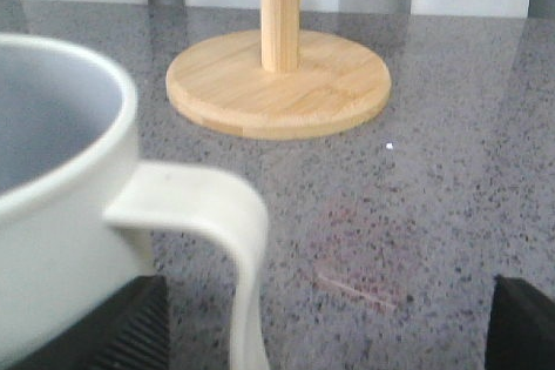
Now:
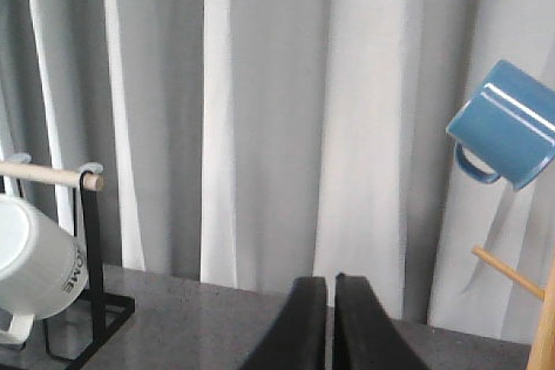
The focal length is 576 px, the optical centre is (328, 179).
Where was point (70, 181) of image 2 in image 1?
out of view
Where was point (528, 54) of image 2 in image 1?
out of view
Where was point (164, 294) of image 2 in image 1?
out of view
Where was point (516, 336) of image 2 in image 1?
hidden
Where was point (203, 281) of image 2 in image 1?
out of view
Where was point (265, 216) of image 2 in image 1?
out of view
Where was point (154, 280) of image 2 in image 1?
out of view
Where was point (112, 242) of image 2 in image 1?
out of view
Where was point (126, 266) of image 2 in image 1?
out of view
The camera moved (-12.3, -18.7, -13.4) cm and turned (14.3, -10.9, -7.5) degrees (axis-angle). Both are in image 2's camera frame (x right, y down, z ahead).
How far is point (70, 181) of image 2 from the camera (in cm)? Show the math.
Same point in image 1: out of view, so can't triangulate
Depth by eye ≈ 50.3 cm
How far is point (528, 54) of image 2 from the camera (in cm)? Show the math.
Same point in image 1: out of view, so can't triangulate
Depth by eye ≈ 50.5 cm
